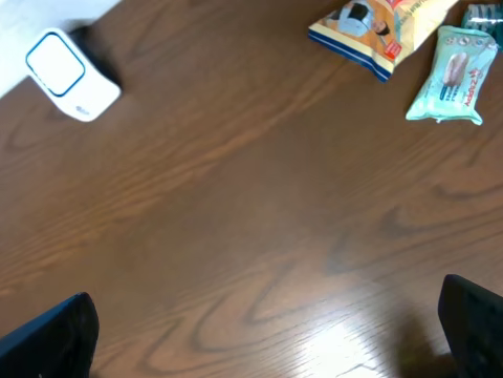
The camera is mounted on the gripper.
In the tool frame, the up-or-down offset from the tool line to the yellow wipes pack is 75 mm up.
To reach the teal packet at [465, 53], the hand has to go right.
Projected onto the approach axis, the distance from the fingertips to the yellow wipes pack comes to 379 mm.
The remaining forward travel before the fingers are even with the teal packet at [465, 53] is 362 mm.
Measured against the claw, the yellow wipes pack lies right.
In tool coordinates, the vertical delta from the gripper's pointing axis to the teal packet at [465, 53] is 50 mm up.
